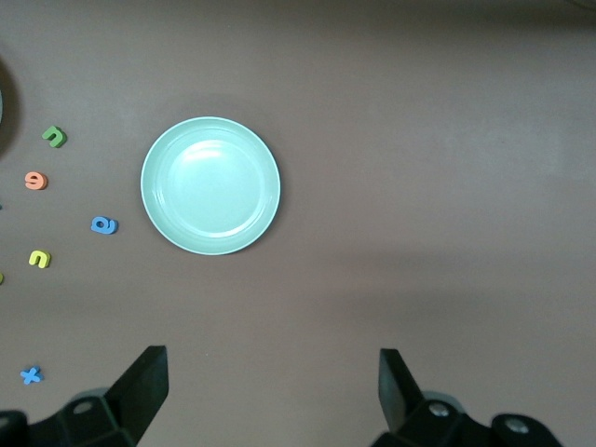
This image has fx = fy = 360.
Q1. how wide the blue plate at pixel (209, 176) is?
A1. 198 mm

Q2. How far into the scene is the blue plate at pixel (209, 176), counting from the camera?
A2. 537 mm

